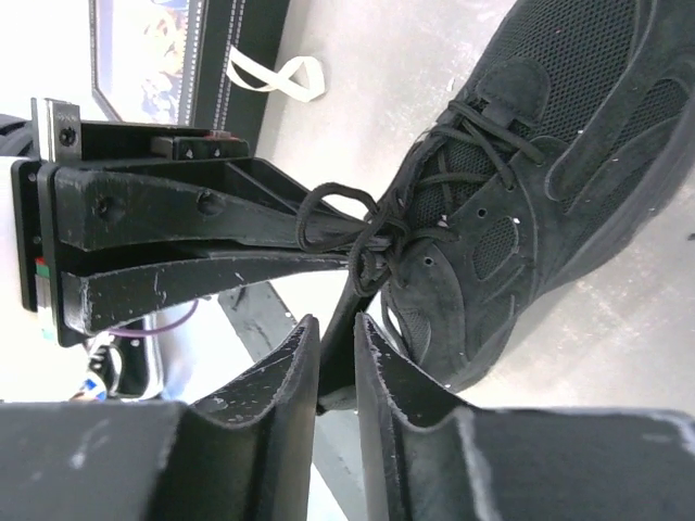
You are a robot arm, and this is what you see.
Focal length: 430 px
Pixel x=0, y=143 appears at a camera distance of 6in.
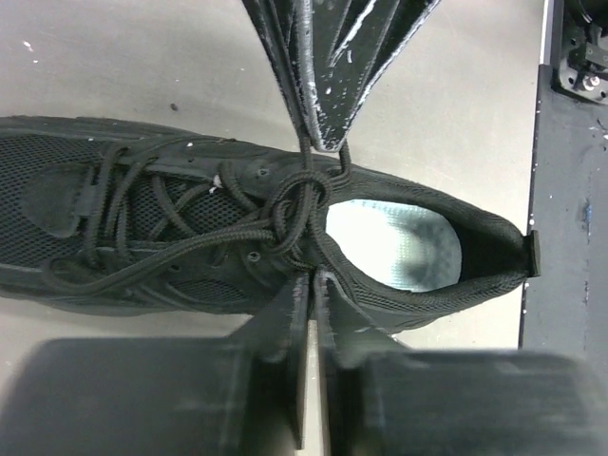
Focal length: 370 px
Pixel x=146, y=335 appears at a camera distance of 8in.
